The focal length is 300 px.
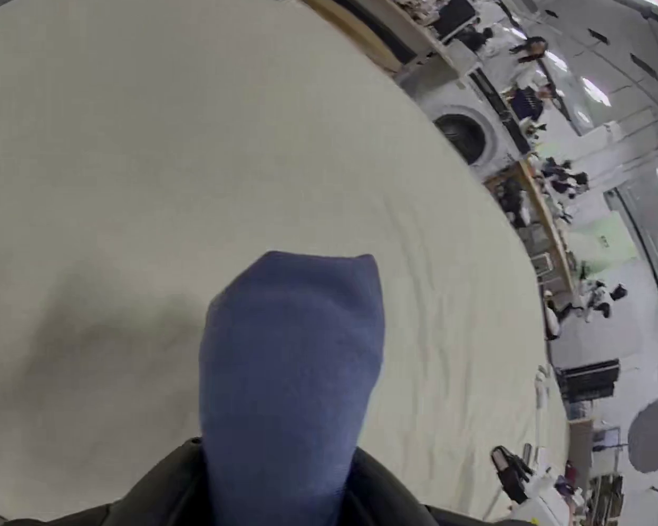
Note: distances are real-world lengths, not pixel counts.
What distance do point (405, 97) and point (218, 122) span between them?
2.566 feet

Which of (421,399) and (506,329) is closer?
(421,399)

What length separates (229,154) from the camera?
0.287m

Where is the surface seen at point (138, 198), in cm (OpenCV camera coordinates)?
(-15.1, -5.6, 20.7)

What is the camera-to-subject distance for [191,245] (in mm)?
228

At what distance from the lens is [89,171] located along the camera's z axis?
181 mm

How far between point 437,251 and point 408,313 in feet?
0.637

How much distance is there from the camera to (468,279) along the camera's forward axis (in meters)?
0.647

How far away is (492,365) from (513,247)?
2.465 ft

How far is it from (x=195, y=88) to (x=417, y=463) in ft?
1.849

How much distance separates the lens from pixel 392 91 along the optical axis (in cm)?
79.7

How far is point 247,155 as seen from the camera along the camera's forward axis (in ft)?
0.993

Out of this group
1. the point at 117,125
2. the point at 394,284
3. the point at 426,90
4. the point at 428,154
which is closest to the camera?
the point at 117,125

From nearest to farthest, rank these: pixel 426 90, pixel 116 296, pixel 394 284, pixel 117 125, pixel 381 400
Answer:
pixel 116 296 < pixel 117 125 < pixel 381 400 < pixel 394 284 < pixel 426 90

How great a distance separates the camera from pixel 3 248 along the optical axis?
0.119 m

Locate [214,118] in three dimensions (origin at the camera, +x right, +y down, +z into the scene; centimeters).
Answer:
(-11.6, -16.2, 28.9)

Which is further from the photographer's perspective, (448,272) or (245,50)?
(448,272)

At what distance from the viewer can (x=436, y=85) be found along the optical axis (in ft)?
4.408

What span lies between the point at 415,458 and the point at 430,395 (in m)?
0.098

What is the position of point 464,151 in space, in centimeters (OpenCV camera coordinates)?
(79.6, -64.6, 158.3)

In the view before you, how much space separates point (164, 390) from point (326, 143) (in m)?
0.373

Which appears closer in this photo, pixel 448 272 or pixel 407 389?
pixel 407 389

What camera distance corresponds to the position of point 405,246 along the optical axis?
0.475m
